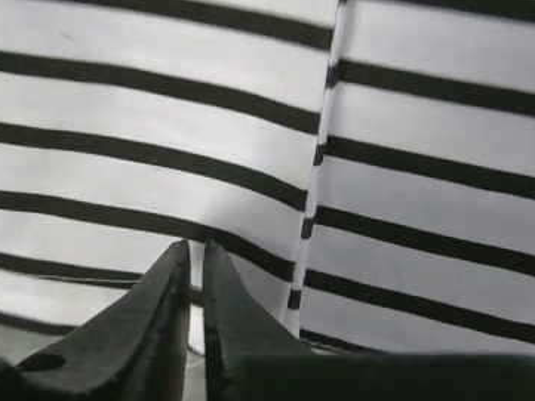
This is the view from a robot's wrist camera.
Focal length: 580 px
Operator: How far would my fingertips travel in a straight line to get to the cloth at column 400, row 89? Report lengths in mm.
Robot: 64mm.
